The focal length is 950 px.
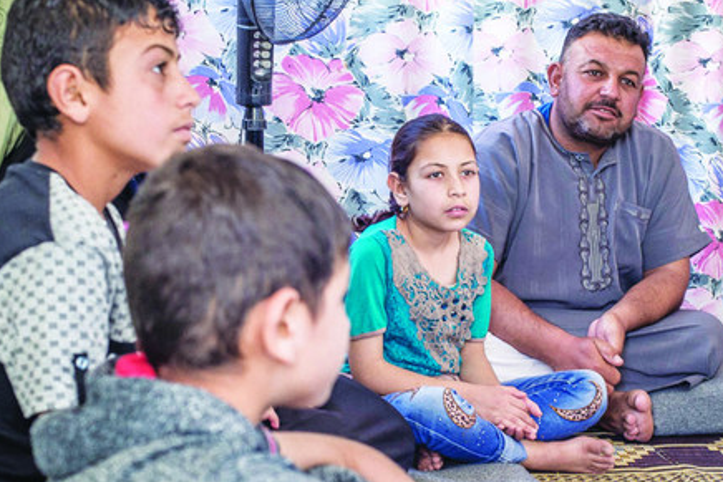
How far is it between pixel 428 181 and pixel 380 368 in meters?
0.49

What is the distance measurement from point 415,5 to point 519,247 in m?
0.94

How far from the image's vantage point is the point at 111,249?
1228 millimetres

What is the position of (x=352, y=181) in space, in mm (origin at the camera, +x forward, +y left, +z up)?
(3319, 31, 208)

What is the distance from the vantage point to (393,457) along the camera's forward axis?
2.05 meters

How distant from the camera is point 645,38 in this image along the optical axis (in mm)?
3078

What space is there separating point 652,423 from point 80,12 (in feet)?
6.48

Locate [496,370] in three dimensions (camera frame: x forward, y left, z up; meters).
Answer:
(2.84, -0.41, -0.39)

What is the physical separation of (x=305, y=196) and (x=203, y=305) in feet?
0.48

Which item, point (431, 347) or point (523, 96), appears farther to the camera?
point (523, 96)

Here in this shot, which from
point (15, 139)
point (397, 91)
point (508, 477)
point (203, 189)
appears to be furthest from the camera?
point (397, 91)

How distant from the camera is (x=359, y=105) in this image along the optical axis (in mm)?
3299

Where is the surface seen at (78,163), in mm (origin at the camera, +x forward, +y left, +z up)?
(1421, 417, 115)

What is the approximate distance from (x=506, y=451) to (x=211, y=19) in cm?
173

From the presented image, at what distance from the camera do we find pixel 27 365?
3.69 feet

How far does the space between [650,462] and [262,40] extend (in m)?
1.47

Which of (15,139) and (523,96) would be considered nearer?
(15,139)

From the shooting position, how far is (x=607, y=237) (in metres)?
3.03

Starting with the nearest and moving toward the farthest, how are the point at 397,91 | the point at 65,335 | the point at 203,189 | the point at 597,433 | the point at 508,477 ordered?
1. the point at 203,189
2. the point at 65,335
3. the point at 508,477
4. the point at 597,433
5. the point at 397,91

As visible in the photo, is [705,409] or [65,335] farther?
[705,409]

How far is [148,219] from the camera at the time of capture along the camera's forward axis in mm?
938

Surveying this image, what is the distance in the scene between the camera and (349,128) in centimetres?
330

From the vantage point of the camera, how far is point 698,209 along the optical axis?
3657mm
